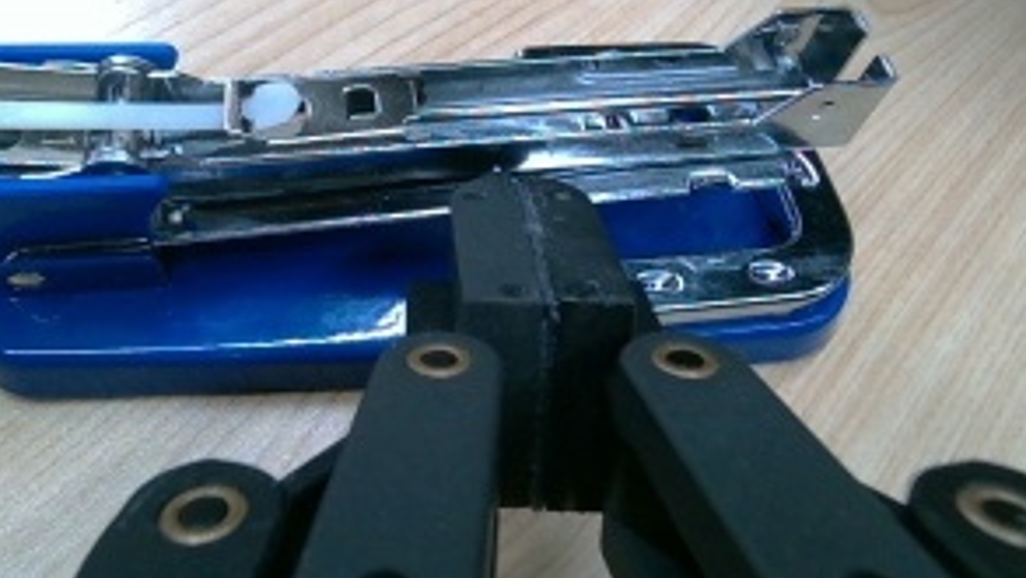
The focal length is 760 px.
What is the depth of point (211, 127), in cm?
9.9
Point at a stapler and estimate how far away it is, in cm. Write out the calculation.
Position in the image: (204, 218)
Edges: (292, 75), (303, 387)
Span in the image = sqrt((303 - 292)^2 + (387 - 75)^2) = 312 px
Physical span: about 4.4 cm
Distance from the camera = focal length * physical span / span in the image = 760 * 4.4 / 312 = 10.7 cm
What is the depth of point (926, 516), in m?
0.06
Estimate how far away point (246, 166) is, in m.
0.10
